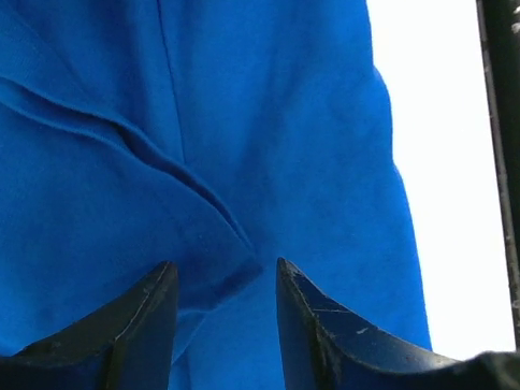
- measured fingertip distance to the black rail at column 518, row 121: 11.6 cm
